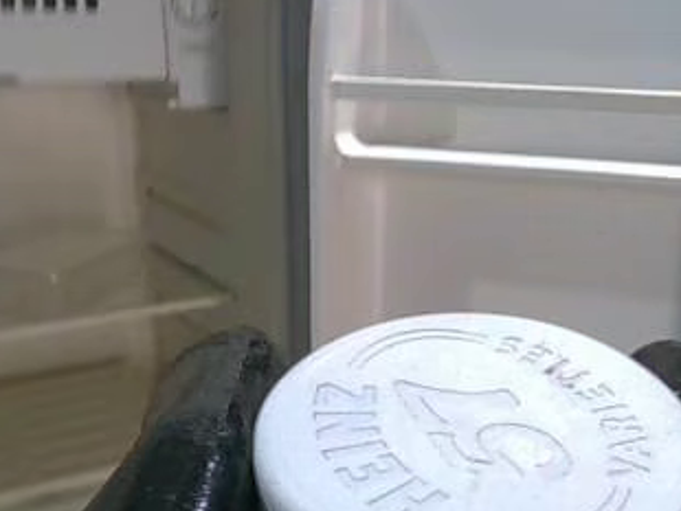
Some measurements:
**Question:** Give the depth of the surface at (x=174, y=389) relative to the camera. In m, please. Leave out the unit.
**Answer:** 0.081

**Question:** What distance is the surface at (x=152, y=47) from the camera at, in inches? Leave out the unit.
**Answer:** 29.0

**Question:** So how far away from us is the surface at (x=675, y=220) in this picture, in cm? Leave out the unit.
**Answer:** 58.1

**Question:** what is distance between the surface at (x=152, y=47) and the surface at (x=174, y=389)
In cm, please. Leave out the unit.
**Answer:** 69.2

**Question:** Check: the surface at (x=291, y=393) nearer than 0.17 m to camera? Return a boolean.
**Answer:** True

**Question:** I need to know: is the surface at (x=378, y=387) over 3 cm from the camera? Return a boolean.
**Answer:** True

